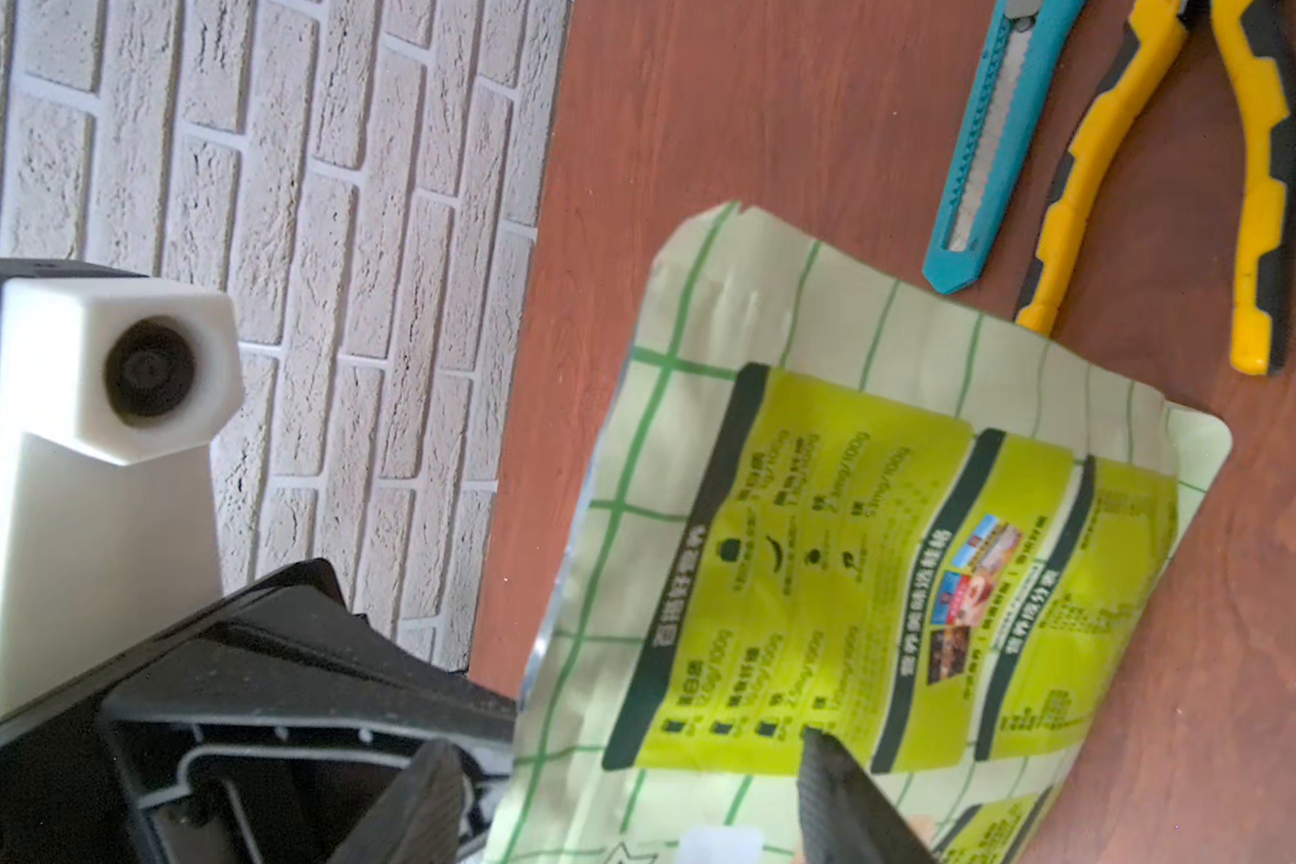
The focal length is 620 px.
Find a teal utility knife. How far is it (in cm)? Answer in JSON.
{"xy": [1017, 30], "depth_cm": 25.3}
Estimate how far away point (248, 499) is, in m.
0.57
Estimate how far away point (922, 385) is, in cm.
11.4
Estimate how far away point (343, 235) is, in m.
0.58
